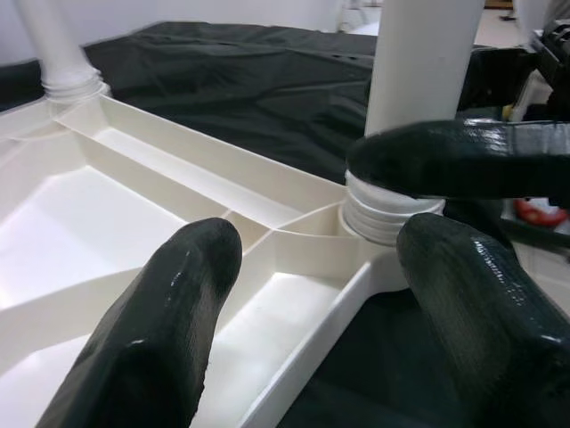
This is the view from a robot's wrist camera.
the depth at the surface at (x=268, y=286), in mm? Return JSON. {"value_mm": 180}
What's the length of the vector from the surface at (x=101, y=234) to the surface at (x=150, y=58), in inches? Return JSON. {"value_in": 12.2}
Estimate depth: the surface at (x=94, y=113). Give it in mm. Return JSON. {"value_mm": 334}
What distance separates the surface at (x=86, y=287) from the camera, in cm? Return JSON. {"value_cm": 15.7}
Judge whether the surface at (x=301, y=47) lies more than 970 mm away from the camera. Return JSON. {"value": false}
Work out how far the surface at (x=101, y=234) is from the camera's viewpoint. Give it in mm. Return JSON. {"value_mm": 224}
